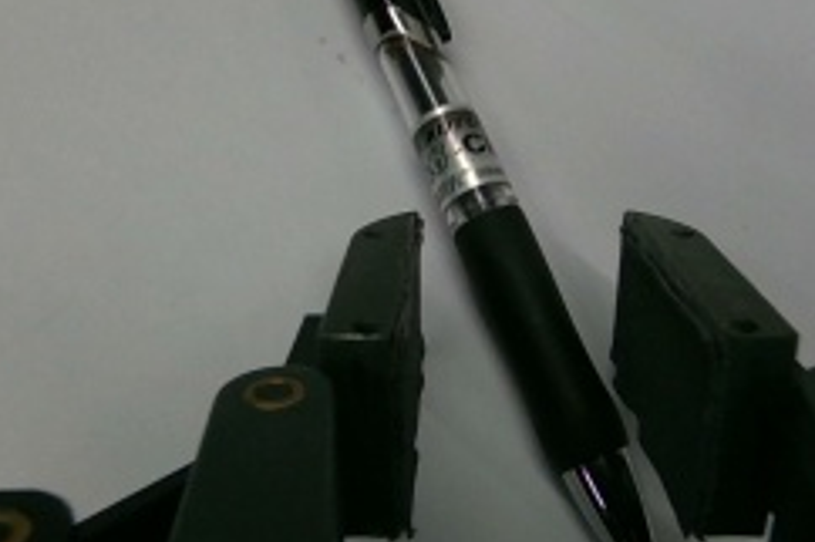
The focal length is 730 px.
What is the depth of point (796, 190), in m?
0.127
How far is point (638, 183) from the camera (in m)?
0.126
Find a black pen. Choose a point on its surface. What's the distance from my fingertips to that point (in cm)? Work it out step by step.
Where the fingertips would meet: pixel (514, 267), depth ~ 11.2 cm
Black pen: pixel (486, 210), depth ~ 11.5 cm
Ahead = object depth - fingertip depth = 11.5 - 11.2 = 0.3 cm
Right of the fingertips ~ -0.4 cm
Down from the fingertips ~ -0.9 cm
Distance = sqrt(ahead**2 + right**2 + down**2) = sqrt(0.3**2 + (-0.4)**2 + (-0.9)**2) = 1.0 cm
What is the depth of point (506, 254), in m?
0.112
